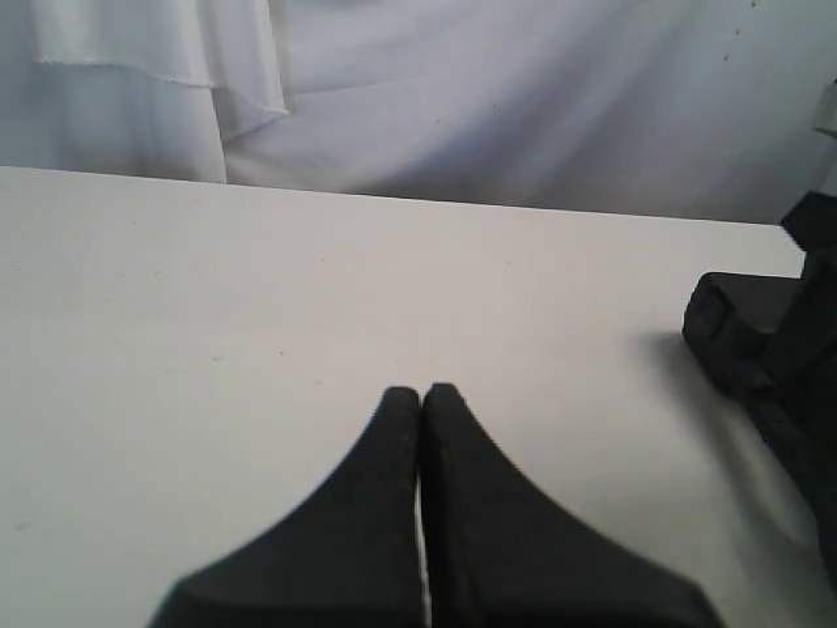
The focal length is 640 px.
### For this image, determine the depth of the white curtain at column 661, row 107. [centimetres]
I'd say 85.7 cm.

